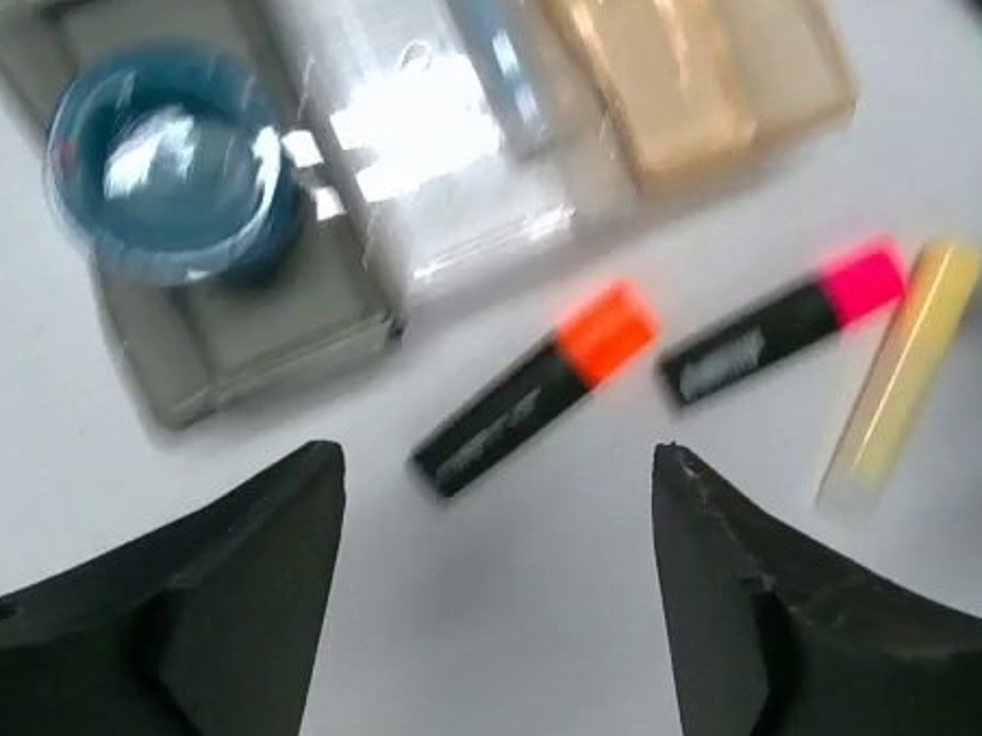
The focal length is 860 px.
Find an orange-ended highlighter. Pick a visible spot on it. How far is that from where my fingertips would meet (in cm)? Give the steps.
Where the fingertips would meet: pixel (493, 462), depth ≈ 14.9 cm
Orange-ended highlighter: pixel (576, 359), depth ≈ 31.6 cm
Ahead = object depth - fingertip depth = 31.6 - 14.9 = 16.7 cm
Right of the fingertips ≈ 2.5 cm
Down from the fingertips ≈ -1.9 cm
Distance = sqrt(ahead^2 + right^2 + down^2) = sqrt(16.7^2 + 2.5^2 + (-1.9)^2) = 17.0 cm
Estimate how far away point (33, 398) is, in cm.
30.2
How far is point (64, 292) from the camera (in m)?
0.301
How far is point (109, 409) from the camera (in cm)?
30.6
